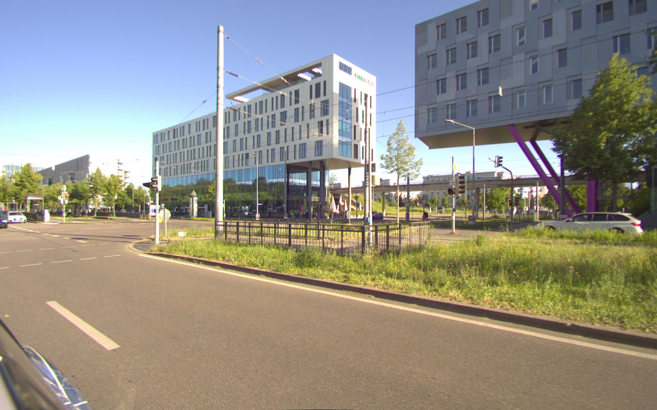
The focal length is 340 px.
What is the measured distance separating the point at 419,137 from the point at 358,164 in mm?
18268

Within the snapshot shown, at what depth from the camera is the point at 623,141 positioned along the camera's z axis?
84.0 feet

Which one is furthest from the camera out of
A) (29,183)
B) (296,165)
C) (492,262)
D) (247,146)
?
(247,146)

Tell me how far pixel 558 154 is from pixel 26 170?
221ft

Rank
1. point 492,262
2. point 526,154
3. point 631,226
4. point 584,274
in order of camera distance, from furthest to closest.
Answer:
1. point 526,154
2. point 631,226
3. point 492,262
4. point 584,274

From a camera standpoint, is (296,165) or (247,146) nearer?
(296,165)

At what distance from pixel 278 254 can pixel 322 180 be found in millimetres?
54372

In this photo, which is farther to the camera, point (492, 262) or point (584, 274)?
point (492, 262)

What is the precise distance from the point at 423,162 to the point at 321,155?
3999cm

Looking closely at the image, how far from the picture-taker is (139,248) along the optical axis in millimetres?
12987

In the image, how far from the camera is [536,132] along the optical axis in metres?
45.9

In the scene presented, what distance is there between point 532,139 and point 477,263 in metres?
52.8

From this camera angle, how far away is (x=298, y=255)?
959cm

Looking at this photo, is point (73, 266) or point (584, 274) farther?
point (73, 266)

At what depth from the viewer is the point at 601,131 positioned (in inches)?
1038

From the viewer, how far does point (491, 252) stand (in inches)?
335

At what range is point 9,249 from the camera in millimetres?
13830

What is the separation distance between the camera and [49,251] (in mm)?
12889

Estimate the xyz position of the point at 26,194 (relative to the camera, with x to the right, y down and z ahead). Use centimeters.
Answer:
(-4369, -133, 5022)

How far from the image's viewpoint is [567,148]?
27.3 m

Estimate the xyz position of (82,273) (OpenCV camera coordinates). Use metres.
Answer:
(-5.67, 1.59, 8.02)

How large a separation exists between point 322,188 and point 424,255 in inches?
2178

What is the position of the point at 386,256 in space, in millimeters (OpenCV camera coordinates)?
(1522, 1235, 8267)
